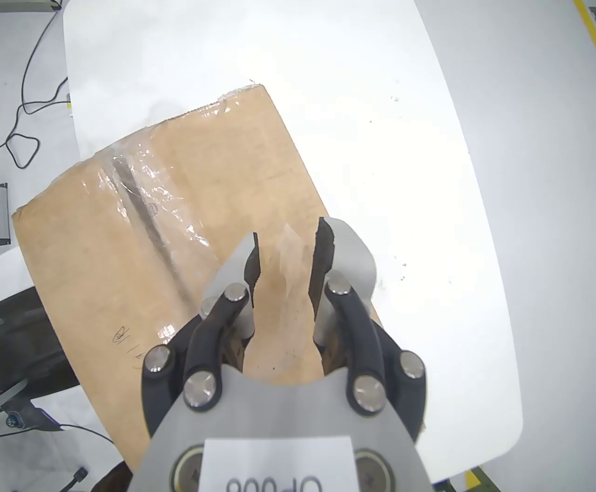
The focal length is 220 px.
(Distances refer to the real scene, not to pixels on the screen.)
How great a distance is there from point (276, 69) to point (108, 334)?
39.3cm

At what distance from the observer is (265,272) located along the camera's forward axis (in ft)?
0.547

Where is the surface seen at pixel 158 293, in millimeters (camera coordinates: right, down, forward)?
(-95, 39, 165)

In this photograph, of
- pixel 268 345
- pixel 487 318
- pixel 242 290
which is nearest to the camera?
pixel 242 290

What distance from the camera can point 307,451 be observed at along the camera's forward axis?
0.047 metres

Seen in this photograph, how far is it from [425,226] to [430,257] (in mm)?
48

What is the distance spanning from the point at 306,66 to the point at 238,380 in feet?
1.349

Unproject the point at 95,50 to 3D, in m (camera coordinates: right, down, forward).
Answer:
(-0.314, -0.316, 0.336)

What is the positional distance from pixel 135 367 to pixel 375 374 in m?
0.188

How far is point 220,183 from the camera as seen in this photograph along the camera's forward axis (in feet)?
0.544

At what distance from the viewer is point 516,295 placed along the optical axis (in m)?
0.378

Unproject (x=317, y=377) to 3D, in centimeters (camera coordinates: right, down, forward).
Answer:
(2.3, 10.3, 16.5)

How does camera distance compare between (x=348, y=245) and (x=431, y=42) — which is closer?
(x=348, y=245)

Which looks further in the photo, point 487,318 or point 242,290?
point 487,318

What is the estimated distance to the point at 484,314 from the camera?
1.066 ft

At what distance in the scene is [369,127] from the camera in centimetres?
33.1

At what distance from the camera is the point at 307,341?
6.54 inches

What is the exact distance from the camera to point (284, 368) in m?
0.165

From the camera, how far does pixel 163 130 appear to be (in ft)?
0.531

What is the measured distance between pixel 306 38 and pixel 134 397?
49.2 centimetres

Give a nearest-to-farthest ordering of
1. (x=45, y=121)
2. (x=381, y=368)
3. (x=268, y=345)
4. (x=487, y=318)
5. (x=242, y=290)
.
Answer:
(x=381, y=368)
(x=242, y=290)
(x=268, y=345)
(x=487, y=318)
(x=45, y=121)

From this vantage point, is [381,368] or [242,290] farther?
[242,290]

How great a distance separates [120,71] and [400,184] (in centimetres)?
47.4
